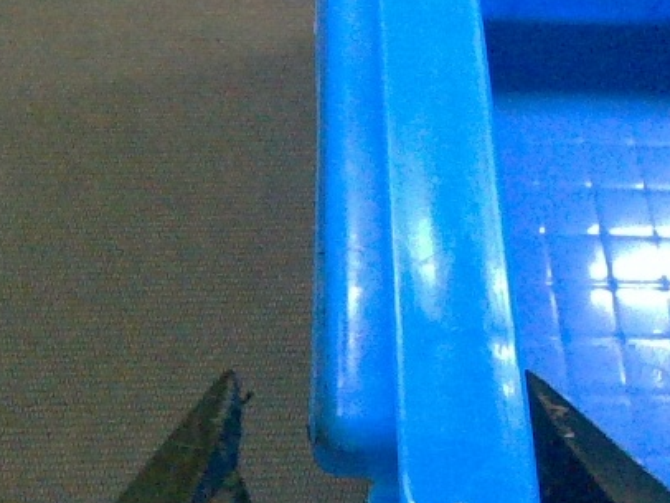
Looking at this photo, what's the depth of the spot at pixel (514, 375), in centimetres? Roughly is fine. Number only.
7
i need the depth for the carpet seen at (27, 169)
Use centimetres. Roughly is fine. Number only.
26
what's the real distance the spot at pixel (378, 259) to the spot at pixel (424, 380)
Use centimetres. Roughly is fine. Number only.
2
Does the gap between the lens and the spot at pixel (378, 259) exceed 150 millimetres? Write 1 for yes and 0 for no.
0
